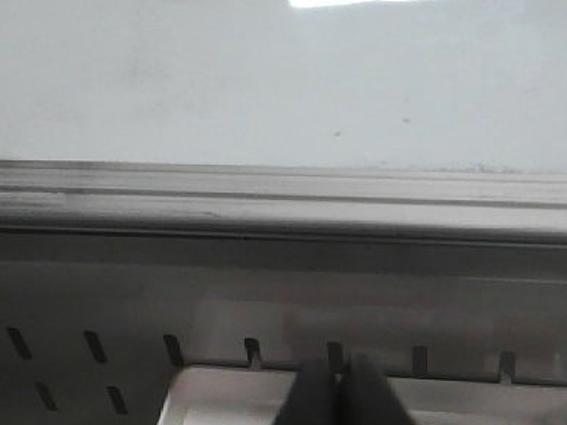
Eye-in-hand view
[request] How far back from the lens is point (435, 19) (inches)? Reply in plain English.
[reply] Point (435, 19) is at a depth of 9.1 in.
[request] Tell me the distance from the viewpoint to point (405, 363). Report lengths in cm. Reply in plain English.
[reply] Measured from the camera, point (405, 363) is 34.3 cm away.
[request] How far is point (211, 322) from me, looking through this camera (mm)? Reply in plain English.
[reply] Along the camera's viewing axis, point (211, 322) is 343 mm out.
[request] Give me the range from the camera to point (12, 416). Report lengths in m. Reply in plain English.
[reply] The range from the camera to point (12, 416) is 0.414 m.
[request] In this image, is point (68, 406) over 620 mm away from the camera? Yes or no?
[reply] No.
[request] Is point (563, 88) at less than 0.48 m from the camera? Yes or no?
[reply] Yes.
